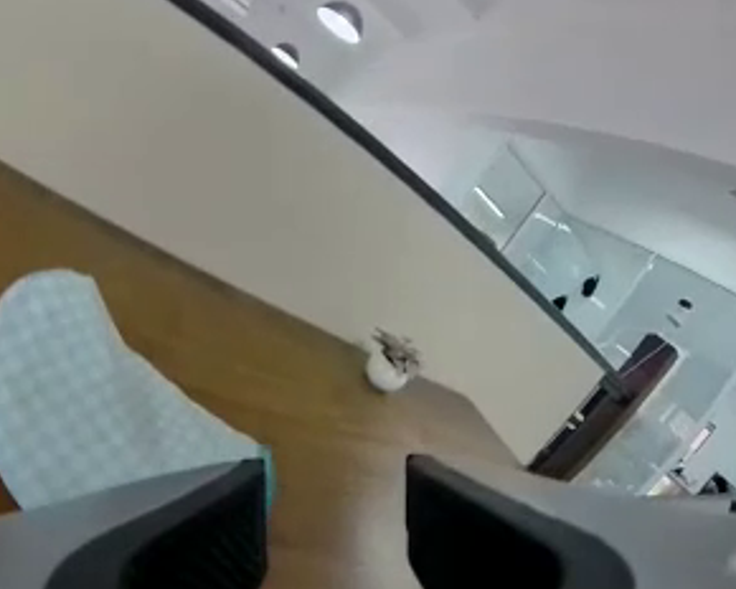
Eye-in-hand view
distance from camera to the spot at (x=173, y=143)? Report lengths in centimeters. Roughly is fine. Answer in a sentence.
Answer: The spot at (x=173, y=143) sits 40 cm from the camera.
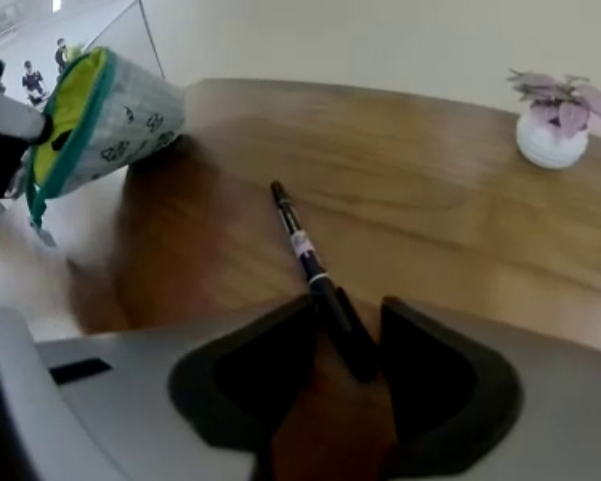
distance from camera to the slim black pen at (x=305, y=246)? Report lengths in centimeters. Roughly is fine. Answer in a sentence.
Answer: The slim black pen at (x=305, y=246) sits 14 cm from the camera.
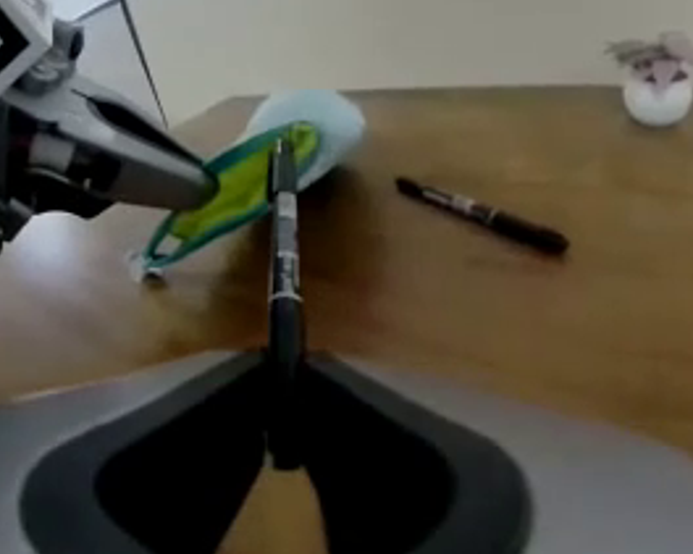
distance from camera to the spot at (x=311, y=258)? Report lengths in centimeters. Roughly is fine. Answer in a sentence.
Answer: The spot at (x=311, y=258) sits 27 cm from the camera.
